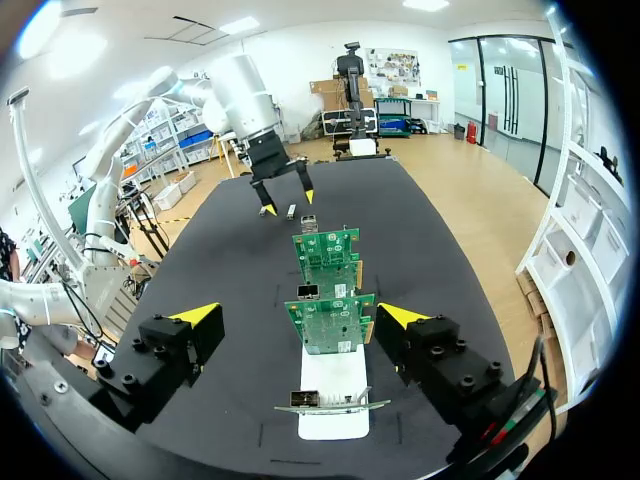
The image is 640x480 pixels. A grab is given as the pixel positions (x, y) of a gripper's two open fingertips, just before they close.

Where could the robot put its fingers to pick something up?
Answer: [[277, 319], [382, 302]]

